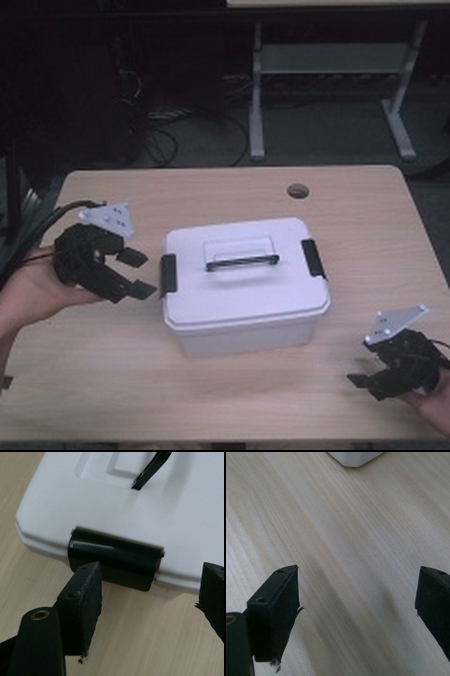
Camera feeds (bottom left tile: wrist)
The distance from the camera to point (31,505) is 166 millimeters.
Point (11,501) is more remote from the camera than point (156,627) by 84 millimeters.
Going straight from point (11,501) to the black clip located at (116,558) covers 284 millimeters.
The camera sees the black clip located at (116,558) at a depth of 146 millimeters.
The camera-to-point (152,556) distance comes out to 142 millimeters.
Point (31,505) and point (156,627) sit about 207 millimeters from each other.
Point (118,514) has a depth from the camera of 157 millimeters.
